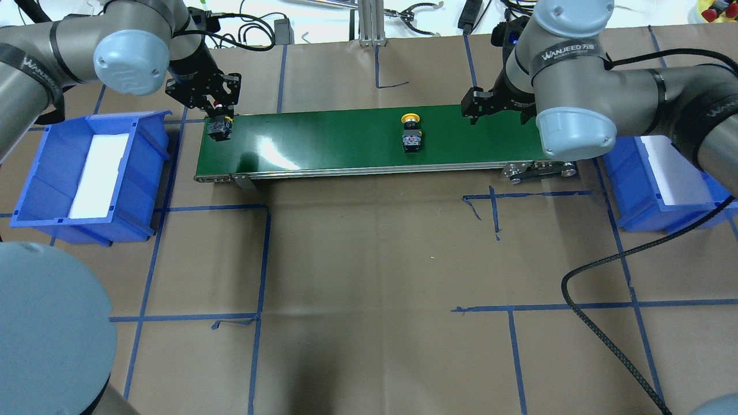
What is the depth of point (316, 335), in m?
0.78
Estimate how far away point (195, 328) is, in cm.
79.5
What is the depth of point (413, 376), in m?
0.73
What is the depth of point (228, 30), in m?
1.23
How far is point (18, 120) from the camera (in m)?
0.43
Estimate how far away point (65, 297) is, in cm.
25.9
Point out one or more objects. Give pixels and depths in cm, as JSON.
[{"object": "aluminium frame post", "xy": [371, 12], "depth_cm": 97.1}, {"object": "black power adapter", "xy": [470, 10], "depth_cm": 120.7}]
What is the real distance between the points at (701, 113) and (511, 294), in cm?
47.5
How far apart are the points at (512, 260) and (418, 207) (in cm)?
22.0
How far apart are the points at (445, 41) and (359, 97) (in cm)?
28.4
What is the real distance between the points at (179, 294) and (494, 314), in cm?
63.3
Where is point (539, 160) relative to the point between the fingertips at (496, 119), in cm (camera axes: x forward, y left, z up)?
8.7, -11.8, -6.6
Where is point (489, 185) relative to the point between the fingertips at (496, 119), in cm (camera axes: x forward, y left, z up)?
13.8, -2.8, -11.5
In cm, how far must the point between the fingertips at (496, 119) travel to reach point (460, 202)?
20.3
